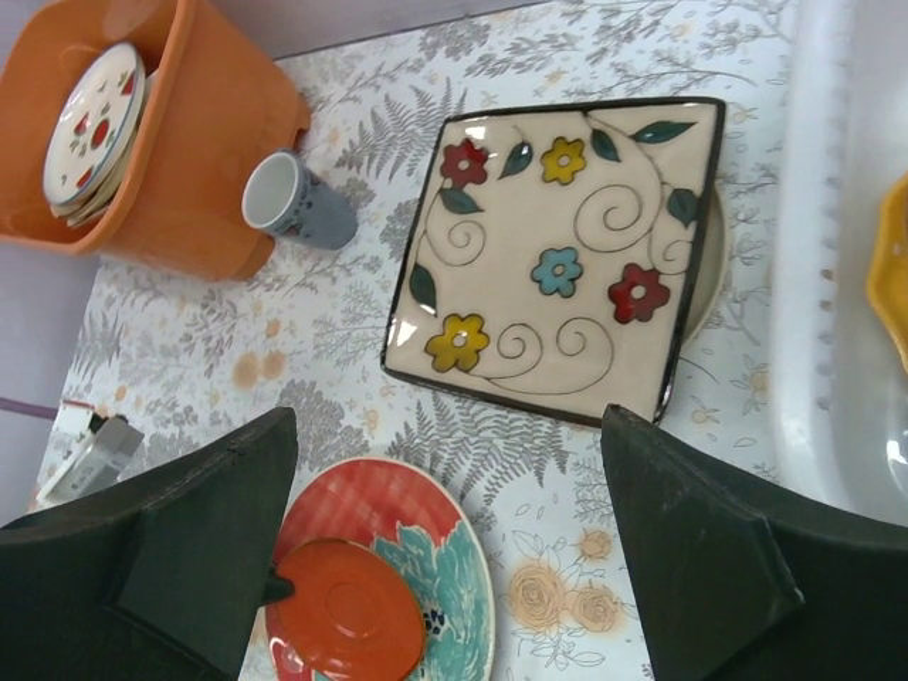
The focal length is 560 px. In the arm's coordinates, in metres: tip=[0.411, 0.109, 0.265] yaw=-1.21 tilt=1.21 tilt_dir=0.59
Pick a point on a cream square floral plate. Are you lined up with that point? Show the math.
Cream square floral plate: at (556, 244)
Going straight down, the gripper lands at: (653, 468)
Offset right in the picture: about -0.042 m
Offset up in the picture: about 0.147 m
Picture right, in the arm's axes = (cos(yaw), sin(yaw)) = (cos(-1.21), sin(-1.21)) = (0.353, -0.936)
Picture up, in the arm's axes = (-sin(yaw), cos(yaw)) = (0.936, 0.353)
Move = offset right * picture right + offset up * picture up = -0.042 * (0.353, -0.936) + 0.147 * (0.936, 0.353) = (0.123, 0.091) m
Target = tip + move = (0.411, 0.109) + (0.123, 0.091) = (0.534, 0.200) m
Distance to move = sqrt(0.123^2 + 0.091^2) = 0.153 m
Lined up (within 0.02 m)? 0.153 >= 0.02, so no
